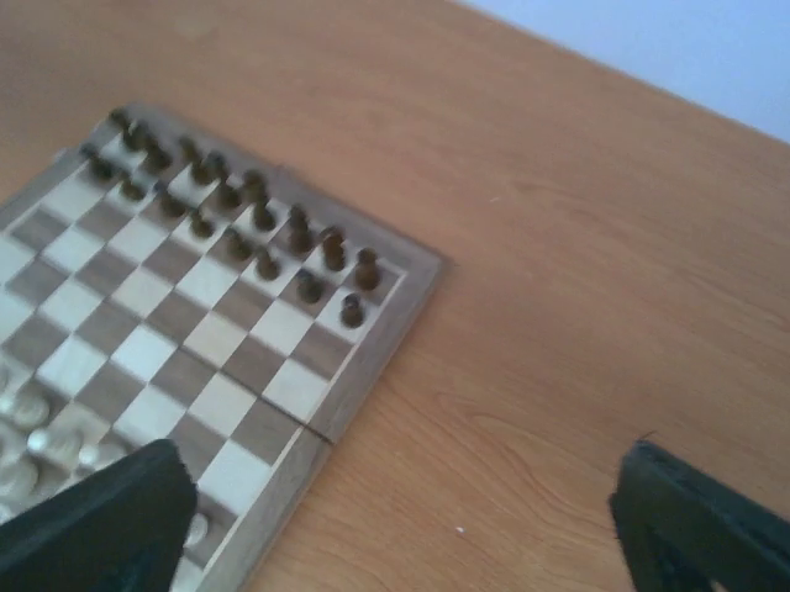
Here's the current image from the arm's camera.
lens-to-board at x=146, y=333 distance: 0.30 m.
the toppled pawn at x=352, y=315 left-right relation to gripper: Left.
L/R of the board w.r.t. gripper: Left.
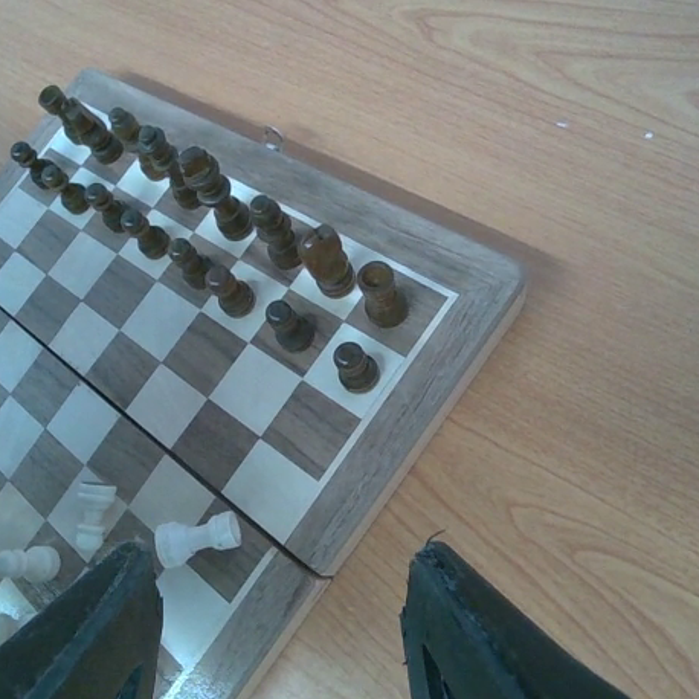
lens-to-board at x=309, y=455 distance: 0.24 m.
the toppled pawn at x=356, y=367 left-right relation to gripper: Right.
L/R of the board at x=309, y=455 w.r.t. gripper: Right.
